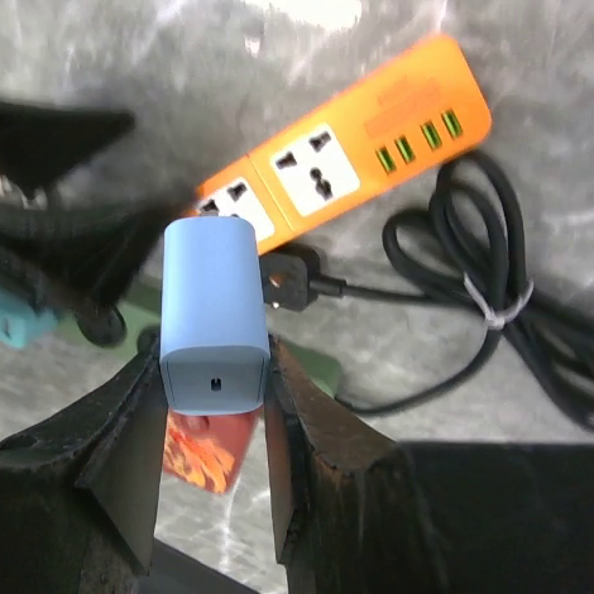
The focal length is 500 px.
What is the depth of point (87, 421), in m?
0.085
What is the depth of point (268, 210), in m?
0.259
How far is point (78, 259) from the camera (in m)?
0.226
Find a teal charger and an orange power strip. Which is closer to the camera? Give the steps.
Teal charger: pixel (215, 344), depth ≈ 11.8 cm
Orange power strip: pixel (417, 113), depth ≈ 22.1 cm
Depths: 11.8 < 22.1
Answer: teal charger
